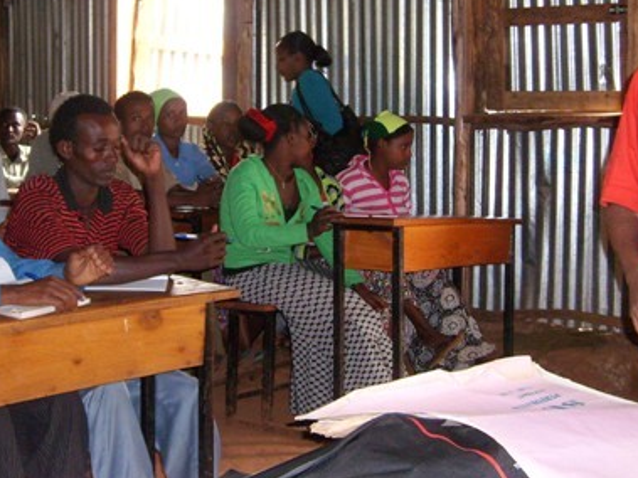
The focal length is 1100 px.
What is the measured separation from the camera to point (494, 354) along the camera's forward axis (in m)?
6.01

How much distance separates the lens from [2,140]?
7845 mm

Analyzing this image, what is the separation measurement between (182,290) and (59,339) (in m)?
0.45

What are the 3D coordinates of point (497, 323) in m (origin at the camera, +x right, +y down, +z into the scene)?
(1.12, 0.53, 6.99)

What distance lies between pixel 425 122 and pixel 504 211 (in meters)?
0.82

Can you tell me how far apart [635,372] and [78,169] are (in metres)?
3.58

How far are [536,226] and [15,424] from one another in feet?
14.3

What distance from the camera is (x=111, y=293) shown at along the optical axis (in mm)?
3070

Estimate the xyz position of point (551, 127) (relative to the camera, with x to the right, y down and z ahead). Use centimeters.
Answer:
(141, -68, 673)

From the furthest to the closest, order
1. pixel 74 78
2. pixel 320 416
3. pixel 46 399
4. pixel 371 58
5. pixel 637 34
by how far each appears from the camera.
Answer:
pixel 74 78, pixel 371 58, pixel 637 34, pixel 46 399, pixel 320 416

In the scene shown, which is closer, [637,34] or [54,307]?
[54,307]

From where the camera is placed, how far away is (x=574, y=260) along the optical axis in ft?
22.1

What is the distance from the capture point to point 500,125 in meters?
6.91

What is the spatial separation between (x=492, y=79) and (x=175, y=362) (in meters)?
4.43

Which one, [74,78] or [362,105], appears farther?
[74,78]

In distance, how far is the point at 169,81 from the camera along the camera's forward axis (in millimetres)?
9570

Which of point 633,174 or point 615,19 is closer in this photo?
point 633,174

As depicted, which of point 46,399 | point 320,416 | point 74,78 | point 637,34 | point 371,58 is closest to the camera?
point 320,416

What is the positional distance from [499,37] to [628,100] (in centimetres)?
454

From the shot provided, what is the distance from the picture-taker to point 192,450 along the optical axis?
3.49 metres

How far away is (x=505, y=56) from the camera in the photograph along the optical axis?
6.97 m

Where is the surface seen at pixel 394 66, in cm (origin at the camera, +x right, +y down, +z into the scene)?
(52, -118, 752)

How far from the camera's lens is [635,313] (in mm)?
2329
